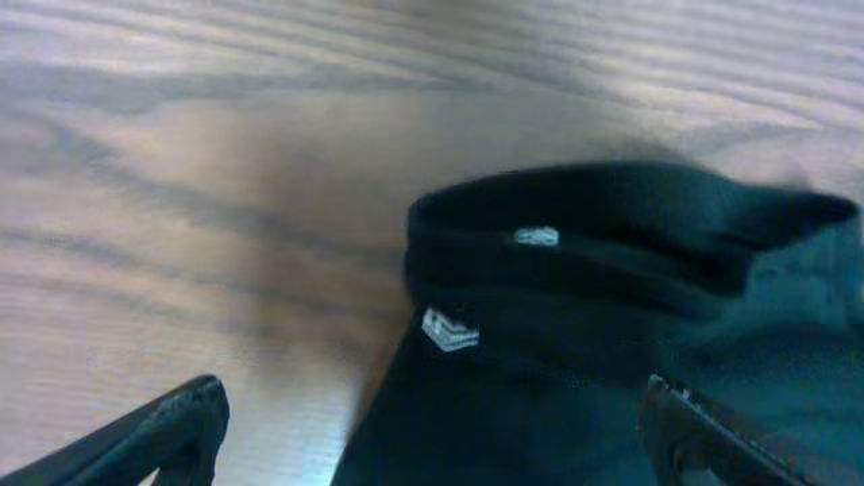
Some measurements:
Distance from the jaw tips to the white label at [448, 331] along the approach axis?
A) 0.018 m
B) 0.039 m
B
Sideways, where's the white label at [448, 331] compared to the fingertips?
0.005 m right
